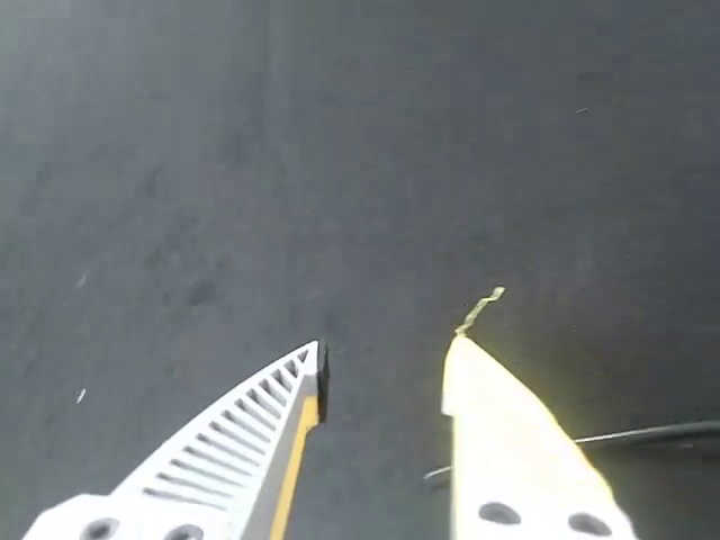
depth from camera for the point at (89, 178)
A: 24 cm
B: 13 cm
Answer: A
Tell me how far into the scene the point at (358, 320) sits, measured from the camera.
A: 9 cm
B: 19 cm
C: 4 cm
Answer: B
Estimate the camera's range to the point at (591, 199).
A: 19 cm
B: 5 cm
C: 10 cm
Answer: A
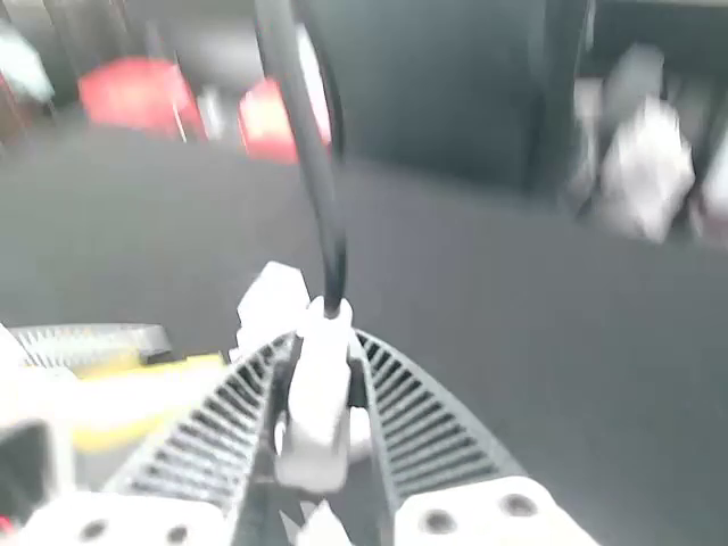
depth from camera for the point at (250, 443)
A: 9 cm
B: 5 cm
C: 16 cm
Answer: A
Tell me how far into the scene the point at (125, 41) sits, measured from the camera.
A: 150 cm
B: 73 cm
C: 307 cm
D: 629 cm
Answer: A
Estimate the camera's range to the point at (451, 206).
A: 9 cm
B: 15 cm
C: 45 cm
D: 27 cm
Answer: C
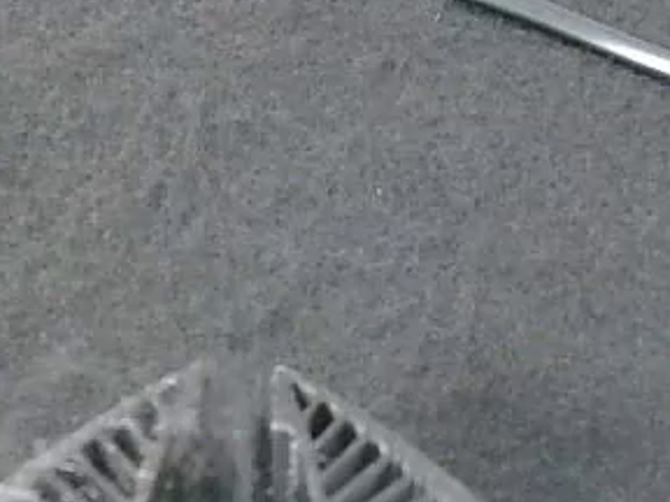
depth from camera for the point at (210, 87)
A: 85 cm
B: 19 cm
C: 40 cm
D: 181 cm
Answer: B
Tell me how far into the scene the point at (640, 61) sits, measured from the camera.
A: 10 cm
B: 18 cm
Answer: B
Estimate the camera's range to the point at (357, 347).
A: 9 cm
B: 30 cm
C: 17 cm
Answer: C
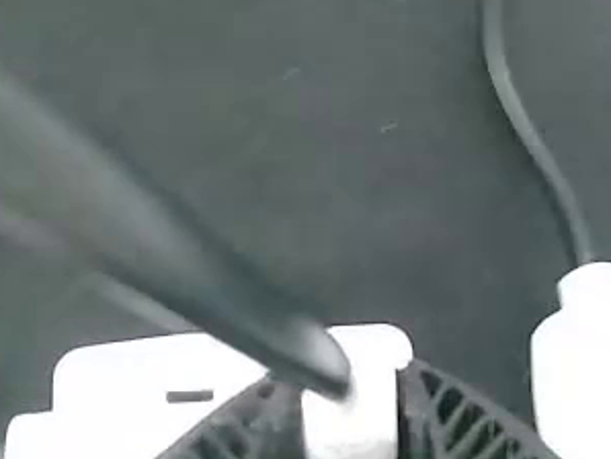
depth from camera for the point at (130, 82)
A: 21 cm
B: 10 cm
Answer: A
Tell me how far into the scene the point at (532, 318) sits, measured from the camera.
A: 151 cm
B: 40 cm
C: 21 cm
D: 78 cm
Answer: C
Estimate the camera's range to the point at (484, 107).
A: 35 cm
B: 22 cm
C: 53 cm
Answer: B
